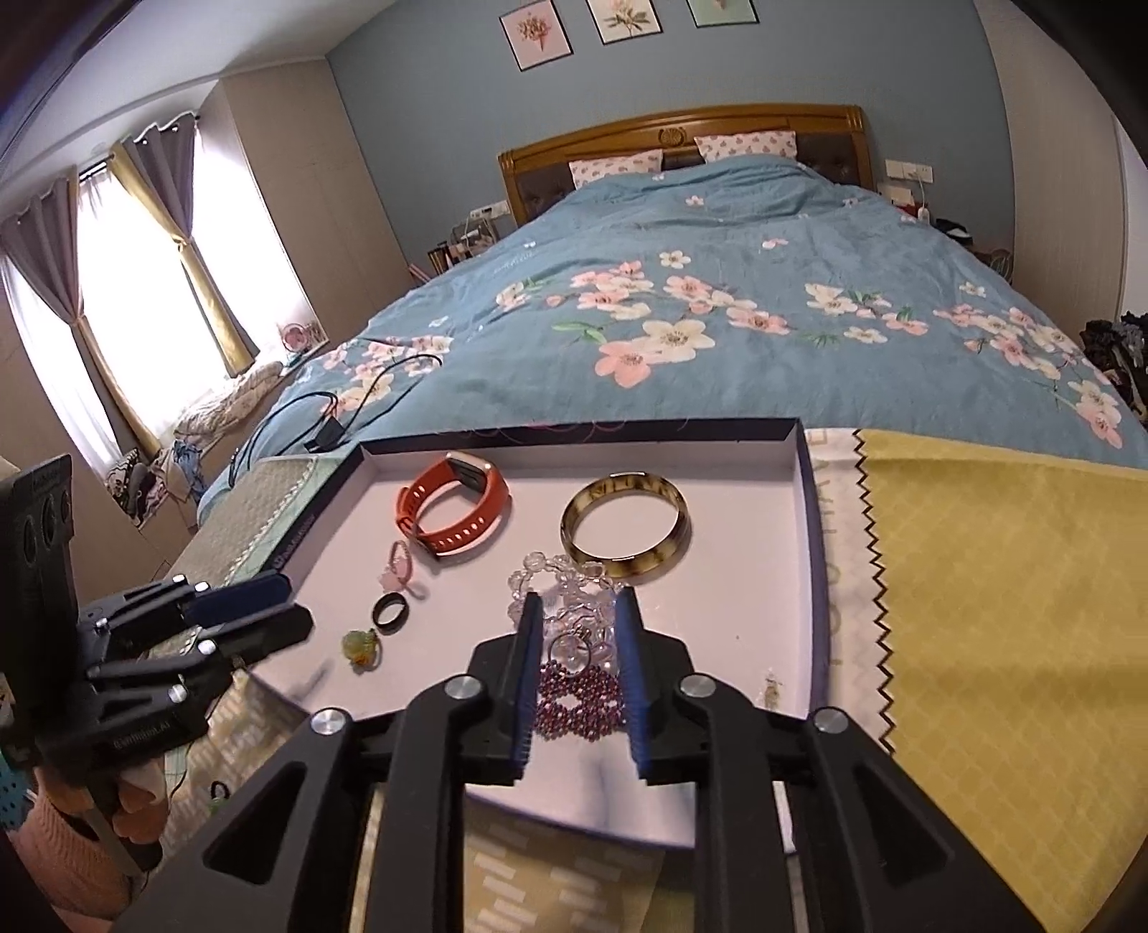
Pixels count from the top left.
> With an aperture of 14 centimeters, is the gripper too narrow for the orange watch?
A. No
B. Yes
A. No
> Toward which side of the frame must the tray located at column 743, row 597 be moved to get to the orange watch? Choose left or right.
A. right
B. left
B. left
